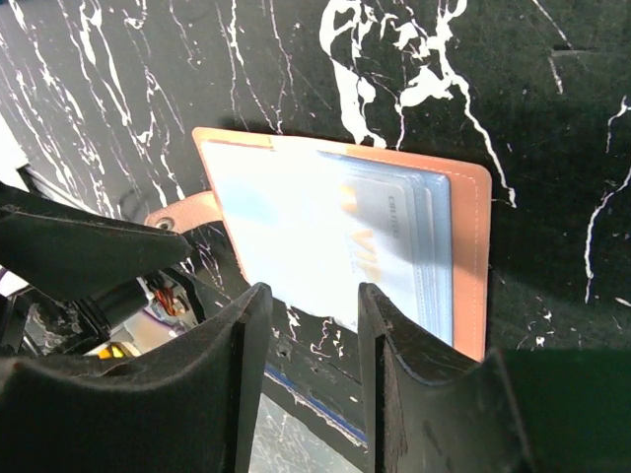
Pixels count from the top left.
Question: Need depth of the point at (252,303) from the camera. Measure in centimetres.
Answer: 12.0

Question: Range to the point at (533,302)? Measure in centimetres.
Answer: 14.7

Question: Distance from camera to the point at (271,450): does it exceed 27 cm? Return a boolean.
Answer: True

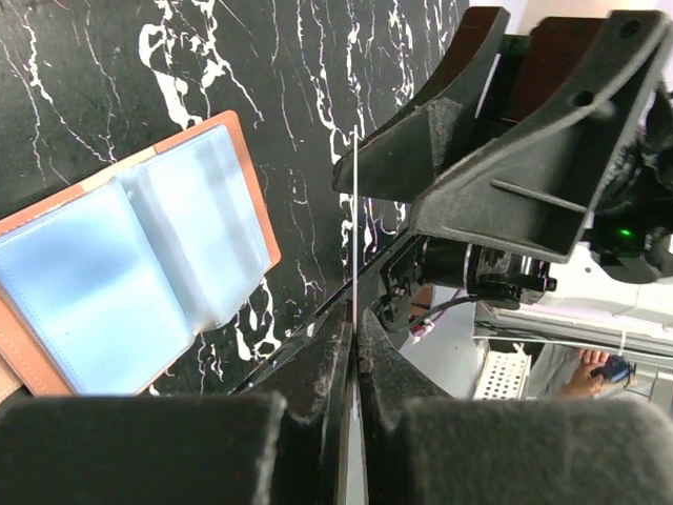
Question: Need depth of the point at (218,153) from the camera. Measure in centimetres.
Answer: 25.4

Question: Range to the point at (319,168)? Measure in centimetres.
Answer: 35.6

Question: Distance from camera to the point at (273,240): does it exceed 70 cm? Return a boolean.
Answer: False

